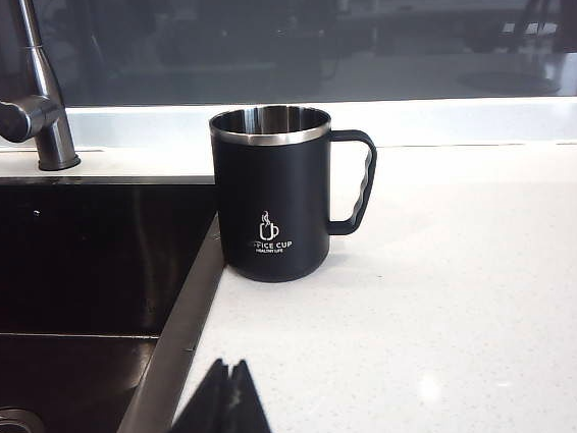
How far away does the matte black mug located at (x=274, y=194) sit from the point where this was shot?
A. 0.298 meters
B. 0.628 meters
A

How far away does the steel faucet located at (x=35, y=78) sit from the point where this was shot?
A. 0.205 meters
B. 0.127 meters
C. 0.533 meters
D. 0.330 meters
C

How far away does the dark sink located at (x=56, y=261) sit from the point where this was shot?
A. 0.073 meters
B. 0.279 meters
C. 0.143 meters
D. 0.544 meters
D

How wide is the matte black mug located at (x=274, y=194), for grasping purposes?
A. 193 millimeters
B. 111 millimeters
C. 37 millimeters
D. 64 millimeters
B

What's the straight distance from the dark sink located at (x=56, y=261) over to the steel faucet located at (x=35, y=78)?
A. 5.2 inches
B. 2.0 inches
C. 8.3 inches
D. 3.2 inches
C

